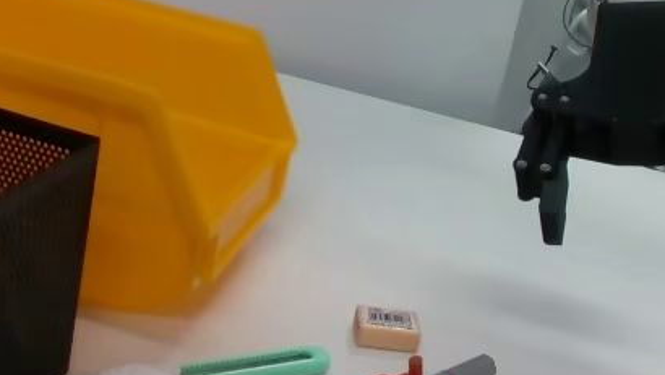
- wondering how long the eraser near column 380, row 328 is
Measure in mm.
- 35 millimeters.
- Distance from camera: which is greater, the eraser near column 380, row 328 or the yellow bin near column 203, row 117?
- The yellow bin.
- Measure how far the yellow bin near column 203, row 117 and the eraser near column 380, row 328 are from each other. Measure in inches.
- 6.6 inches.
